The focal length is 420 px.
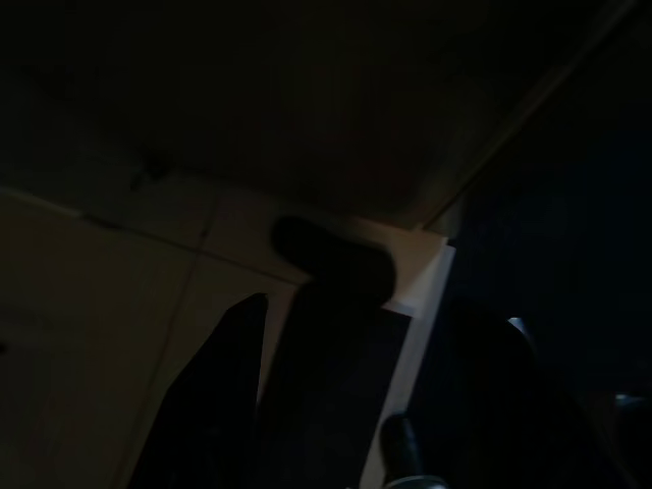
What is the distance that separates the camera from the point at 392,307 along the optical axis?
547 millimetres

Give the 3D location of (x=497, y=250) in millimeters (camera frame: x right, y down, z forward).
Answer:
(220, 8, 544)

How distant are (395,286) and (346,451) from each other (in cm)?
21.8

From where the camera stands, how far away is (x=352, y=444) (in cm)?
52.6

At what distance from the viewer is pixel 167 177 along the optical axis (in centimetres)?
60.5

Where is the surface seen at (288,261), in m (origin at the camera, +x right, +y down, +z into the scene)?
(-0.055, 0.024, 0.568)

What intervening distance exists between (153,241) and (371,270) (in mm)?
311

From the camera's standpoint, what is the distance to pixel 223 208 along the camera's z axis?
1.932 feet

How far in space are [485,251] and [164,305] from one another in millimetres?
440

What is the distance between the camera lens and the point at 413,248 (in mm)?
556

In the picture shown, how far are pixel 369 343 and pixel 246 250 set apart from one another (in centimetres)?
21.0

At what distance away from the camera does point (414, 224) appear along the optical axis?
0.516 metres

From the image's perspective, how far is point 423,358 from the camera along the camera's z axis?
1.752ft

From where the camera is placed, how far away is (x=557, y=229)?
0.540m

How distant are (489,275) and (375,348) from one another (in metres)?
0.176

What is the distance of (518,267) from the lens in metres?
0.538

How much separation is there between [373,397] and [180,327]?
0.275 meters

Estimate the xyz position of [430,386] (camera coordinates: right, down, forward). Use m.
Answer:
(0.128, 0.181, 0.528)
